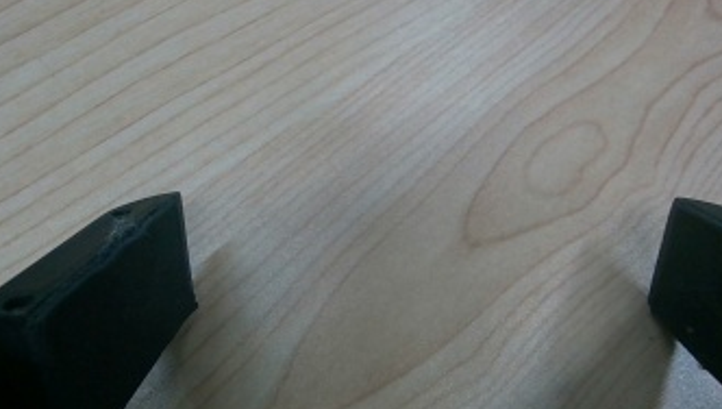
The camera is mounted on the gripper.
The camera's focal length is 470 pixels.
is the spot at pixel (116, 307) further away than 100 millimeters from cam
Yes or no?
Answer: No
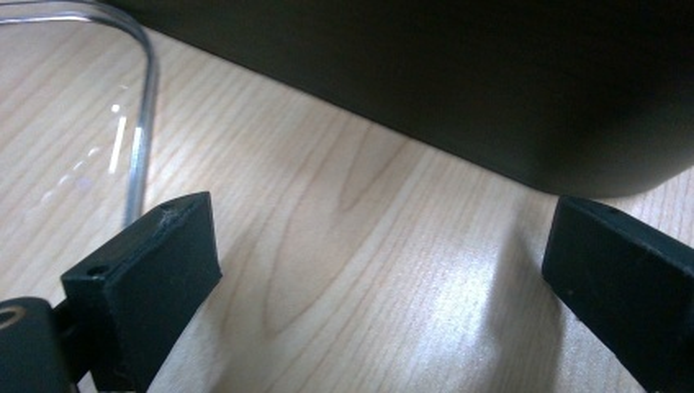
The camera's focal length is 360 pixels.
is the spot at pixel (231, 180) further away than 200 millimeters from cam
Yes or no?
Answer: No
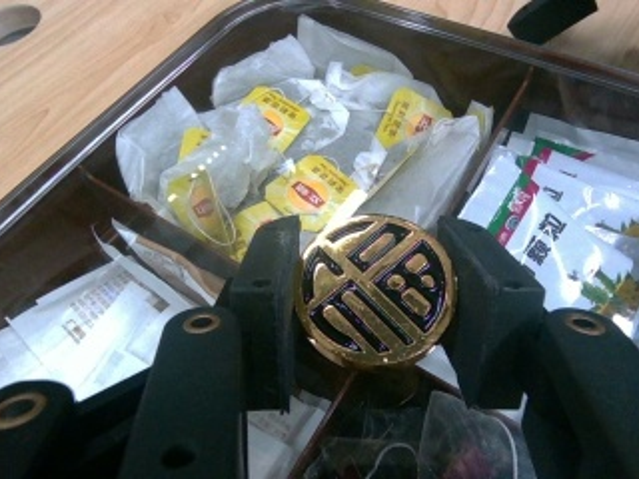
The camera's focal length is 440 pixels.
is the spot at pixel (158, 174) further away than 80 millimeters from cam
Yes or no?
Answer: Yes
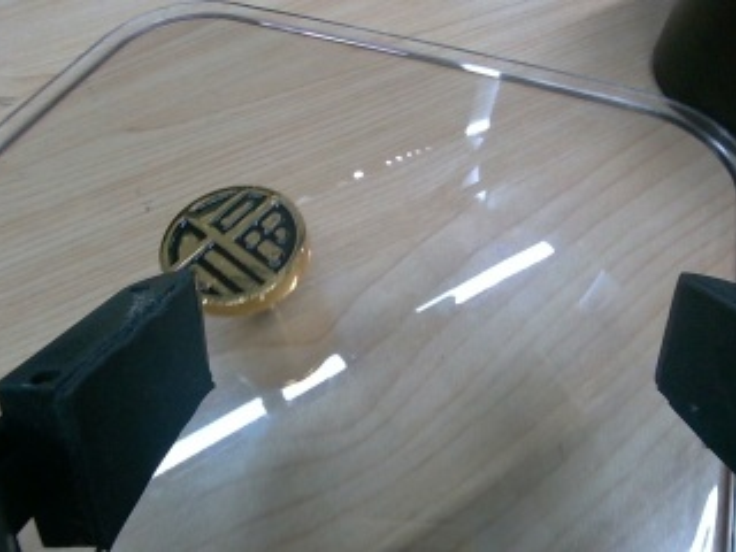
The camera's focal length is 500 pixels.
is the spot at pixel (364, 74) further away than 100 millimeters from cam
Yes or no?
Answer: Yes
